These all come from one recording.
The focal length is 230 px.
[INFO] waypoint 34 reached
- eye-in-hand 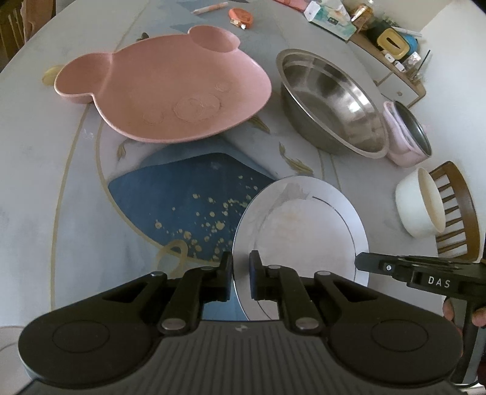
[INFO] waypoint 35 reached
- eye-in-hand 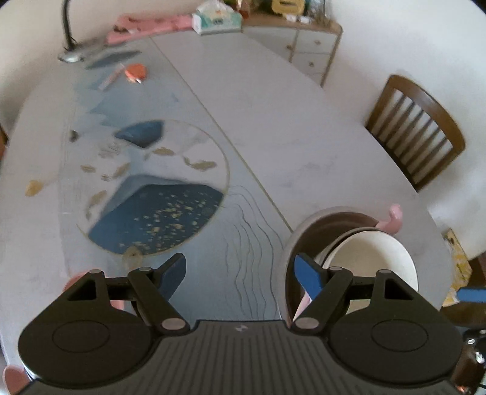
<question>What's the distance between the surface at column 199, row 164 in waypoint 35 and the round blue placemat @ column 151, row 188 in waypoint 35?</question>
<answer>0.081 m</answer>
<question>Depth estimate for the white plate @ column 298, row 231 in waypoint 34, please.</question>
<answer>0.192 m</answer>
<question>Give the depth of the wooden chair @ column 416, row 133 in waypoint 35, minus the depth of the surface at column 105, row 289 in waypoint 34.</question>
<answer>0.646 m</answer>
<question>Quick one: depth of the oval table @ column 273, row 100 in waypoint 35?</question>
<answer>0.445 m</answer>
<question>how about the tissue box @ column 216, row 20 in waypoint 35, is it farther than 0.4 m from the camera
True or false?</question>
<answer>true</answer>
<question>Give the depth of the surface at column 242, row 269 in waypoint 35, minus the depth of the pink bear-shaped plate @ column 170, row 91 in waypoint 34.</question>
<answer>0.042 m</answer>
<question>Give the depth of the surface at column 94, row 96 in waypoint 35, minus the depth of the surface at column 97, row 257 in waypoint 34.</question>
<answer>0.270 m</answer>
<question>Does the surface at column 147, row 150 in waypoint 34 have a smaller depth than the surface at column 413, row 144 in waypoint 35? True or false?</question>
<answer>true</answer>
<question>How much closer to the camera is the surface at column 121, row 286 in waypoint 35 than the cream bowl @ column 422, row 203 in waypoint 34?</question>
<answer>0.164 m</answer>
